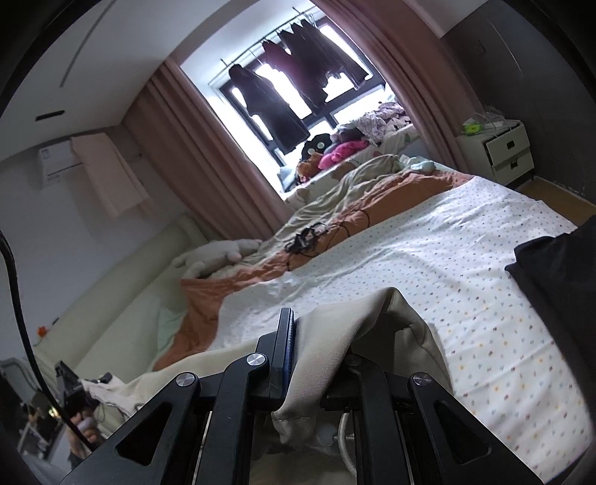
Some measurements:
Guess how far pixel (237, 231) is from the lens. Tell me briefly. The z-distance from the camera to pixel (237, 231) is 1.96 m.
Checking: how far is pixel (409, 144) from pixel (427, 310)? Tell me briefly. The estimated distance from pixel (427, 310) to pixel (409, 144) is 1.46 m.
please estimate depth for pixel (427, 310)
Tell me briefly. The photo places pixel (427, 310) at a depth of 0.41 m.
